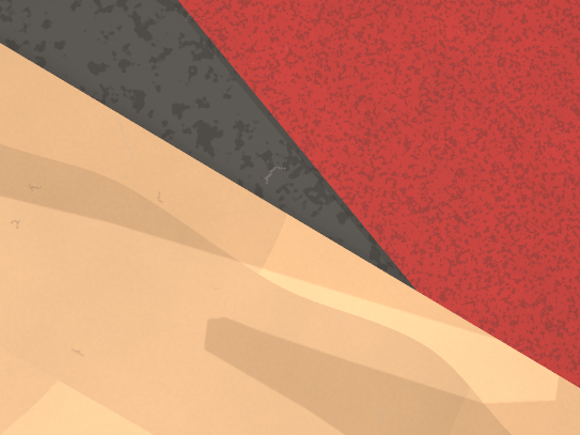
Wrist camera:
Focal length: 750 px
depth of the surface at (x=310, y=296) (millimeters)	177
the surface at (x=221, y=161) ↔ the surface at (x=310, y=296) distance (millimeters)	38
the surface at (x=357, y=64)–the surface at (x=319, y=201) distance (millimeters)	753
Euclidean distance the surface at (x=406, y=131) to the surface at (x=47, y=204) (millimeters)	772
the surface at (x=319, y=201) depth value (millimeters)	181
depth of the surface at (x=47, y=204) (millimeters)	170
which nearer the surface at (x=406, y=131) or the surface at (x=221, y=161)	surface at (x=221, y=161)
